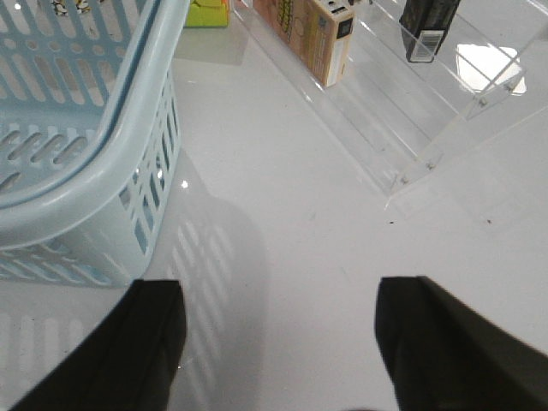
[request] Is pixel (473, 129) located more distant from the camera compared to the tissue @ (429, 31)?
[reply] Yes.
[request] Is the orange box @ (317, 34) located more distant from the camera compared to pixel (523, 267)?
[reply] Yes.
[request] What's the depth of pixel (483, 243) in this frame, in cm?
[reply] Approx. 37.3 cm.
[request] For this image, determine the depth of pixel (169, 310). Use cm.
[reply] Approx. 9.7 cm.
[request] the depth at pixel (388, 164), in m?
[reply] Approx. 0.415 m.
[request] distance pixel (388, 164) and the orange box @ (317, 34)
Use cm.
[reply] Approx. 14.8 cm.
